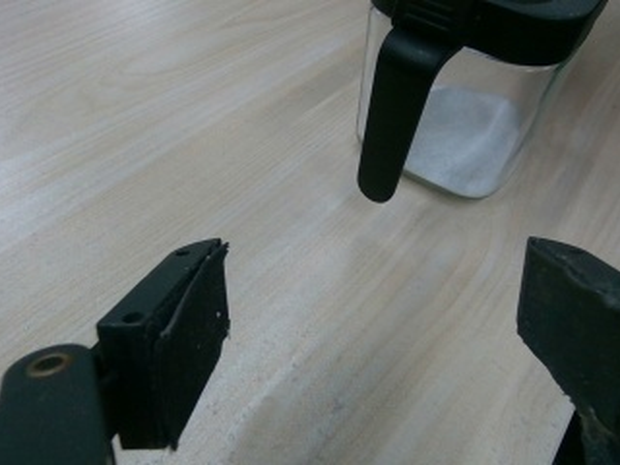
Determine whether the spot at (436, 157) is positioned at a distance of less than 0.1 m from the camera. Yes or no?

No

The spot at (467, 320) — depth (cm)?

14.8 cm

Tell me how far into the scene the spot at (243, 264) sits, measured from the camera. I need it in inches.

6.4 in

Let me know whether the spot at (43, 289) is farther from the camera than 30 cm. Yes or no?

No

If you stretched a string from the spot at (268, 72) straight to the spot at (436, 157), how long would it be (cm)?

12.1 cm

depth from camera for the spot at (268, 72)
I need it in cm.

24.1 cm

